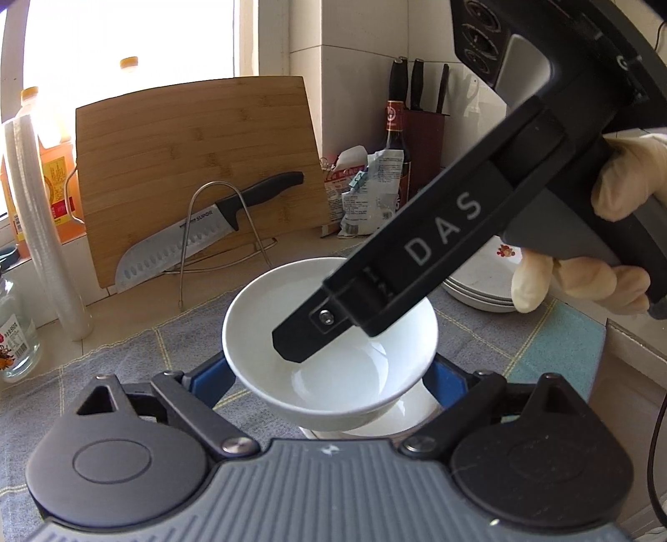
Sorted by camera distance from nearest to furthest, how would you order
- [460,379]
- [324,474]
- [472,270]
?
[324,474] < [460,379] < [472,270]

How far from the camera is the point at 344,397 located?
150 millimetres

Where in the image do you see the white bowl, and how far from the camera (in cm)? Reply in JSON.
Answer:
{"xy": [259, 333], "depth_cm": 15.8}

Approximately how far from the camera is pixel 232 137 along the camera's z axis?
384mm

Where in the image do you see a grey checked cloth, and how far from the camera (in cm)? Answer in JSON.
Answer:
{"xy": [124, 366], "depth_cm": 27.7}

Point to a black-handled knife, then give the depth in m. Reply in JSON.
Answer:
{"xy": [200, 238], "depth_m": 0.376}

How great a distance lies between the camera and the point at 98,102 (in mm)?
274

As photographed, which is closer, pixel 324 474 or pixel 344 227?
pixel 324 474

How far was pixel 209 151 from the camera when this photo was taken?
37.1 centimetres

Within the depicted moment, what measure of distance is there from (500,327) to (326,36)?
21.95 inches

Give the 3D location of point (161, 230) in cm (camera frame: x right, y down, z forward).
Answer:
(-21.5, -6.3, 35.1)

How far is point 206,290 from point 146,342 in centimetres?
12.1

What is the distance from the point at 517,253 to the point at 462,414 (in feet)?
1.48

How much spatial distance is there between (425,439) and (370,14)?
71.0 cm

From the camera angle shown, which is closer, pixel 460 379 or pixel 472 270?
pixel 460 379

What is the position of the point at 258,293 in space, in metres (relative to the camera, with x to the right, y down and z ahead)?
(-0.039, 0.007, 0.166)

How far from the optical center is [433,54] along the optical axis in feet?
1.71

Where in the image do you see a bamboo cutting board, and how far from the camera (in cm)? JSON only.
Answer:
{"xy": [200, 166], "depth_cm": 36.7}

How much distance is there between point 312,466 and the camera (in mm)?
52

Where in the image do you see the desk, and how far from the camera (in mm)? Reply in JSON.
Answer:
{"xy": [138, 308], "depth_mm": 374}

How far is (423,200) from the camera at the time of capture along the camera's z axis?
0.06 metres

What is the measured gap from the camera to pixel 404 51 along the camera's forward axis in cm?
55.2
